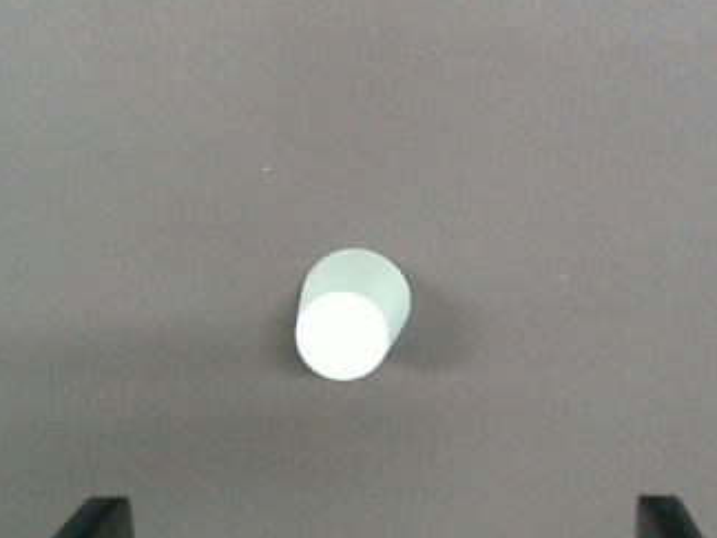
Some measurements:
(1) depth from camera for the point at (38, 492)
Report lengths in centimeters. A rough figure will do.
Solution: approx. 66 centimeters
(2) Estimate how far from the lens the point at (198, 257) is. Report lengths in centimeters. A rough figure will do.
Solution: approx. 61 centimeters
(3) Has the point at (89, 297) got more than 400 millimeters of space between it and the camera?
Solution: yes
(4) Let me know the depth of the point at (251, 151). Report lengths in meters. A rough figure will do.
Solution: approx. 0.59 meters
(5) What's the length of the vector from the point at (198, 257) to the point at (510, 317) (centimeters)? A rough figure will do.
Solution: approx. 22 centimeters
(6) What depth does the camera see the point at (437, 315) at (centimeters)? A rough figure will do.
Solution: approx. 60 centimeters
